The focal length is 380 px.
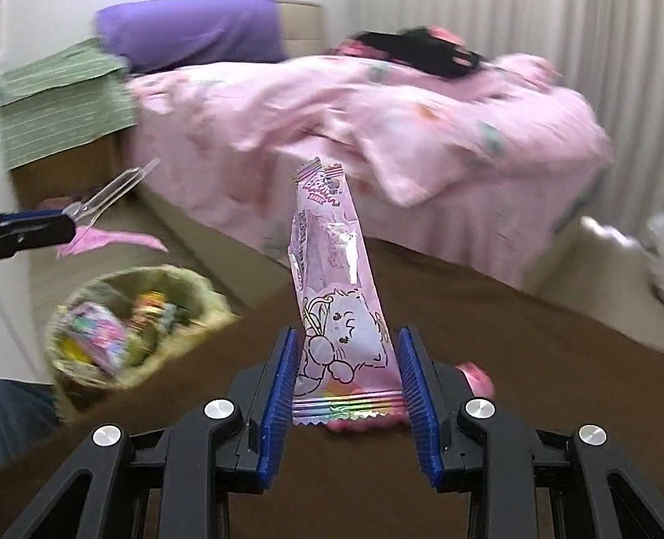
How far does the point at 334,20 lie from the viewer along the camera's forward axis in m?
2.475

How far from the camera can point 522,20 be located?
5.438 ft

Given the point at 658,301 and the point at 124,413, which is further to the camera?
the point at 658,301

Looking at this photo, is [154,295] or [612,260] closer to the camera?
[154,295]

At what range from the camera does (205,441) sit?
0.070m

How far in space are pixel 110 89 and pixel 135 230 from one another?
0.675 m

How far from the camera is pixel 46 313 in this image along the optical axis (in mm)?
1102

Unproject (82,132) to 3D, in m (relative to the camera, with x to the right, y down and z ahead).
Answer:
(-1.182, -0.616, 1.429)

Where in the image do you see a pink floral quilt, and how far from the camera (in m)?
(409,125), 0.501 m

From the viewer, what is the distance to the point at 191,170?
110.7 centimetres

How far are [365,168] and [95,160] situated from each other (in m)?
1.868

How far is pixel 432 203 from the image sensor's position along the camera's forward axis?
0.517m

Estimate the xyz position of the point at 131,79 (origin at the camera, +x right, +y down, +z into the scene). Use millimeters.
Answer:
(-986, -896, 1496)

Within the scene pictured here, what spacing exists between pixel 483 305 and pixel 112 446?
0.422 meters

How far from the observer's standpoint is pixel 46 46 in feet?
4.474

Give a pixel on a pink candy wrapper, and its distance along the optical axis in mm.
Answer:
(335, 297), 129 mm

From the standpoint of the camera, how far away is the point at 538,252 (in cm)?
82.0

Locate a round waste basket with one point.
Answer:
(132, 322)

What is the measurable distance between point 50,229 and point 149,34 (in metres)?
2.060

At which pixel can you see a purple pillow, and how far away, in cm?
(190, 32), 175.2 cm

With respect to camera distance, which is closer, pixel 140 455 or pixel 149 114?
pixel 140 455
